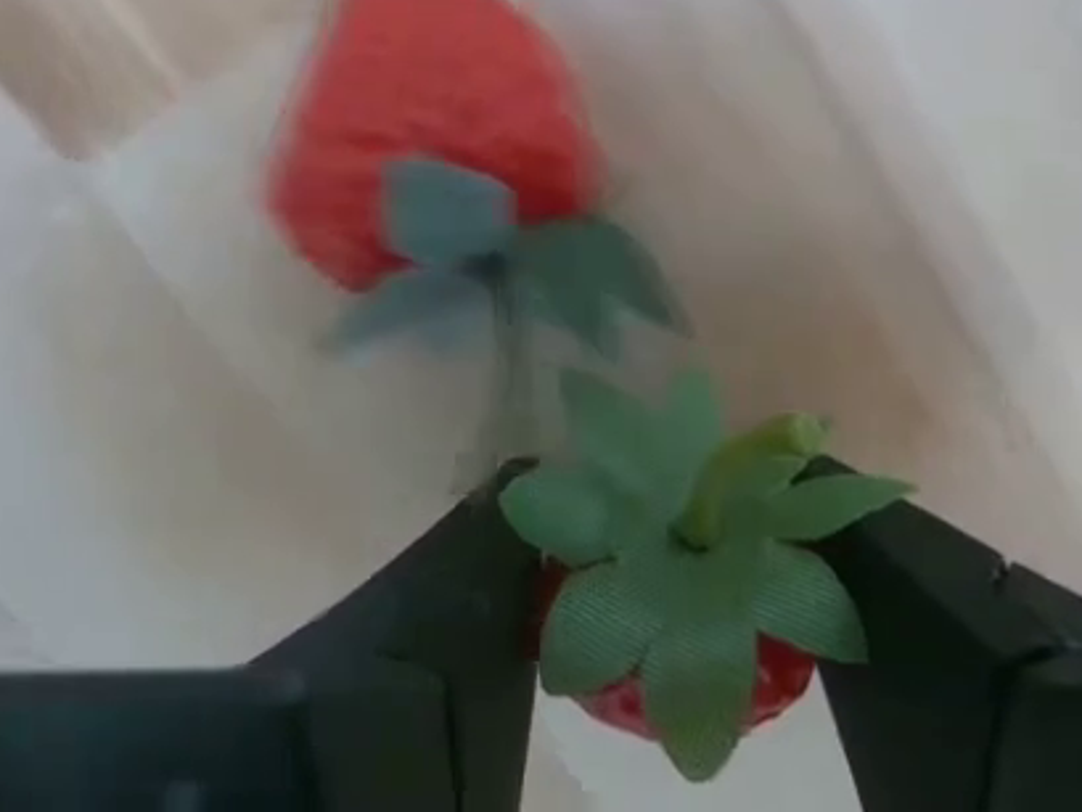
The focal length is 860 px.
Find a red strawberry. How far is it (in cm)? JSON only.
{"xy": [437, 83], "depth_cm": 8.8}
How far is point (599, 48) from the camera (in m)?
0.102
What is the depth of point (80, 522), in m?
0.108
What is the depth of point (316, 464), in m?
0.109
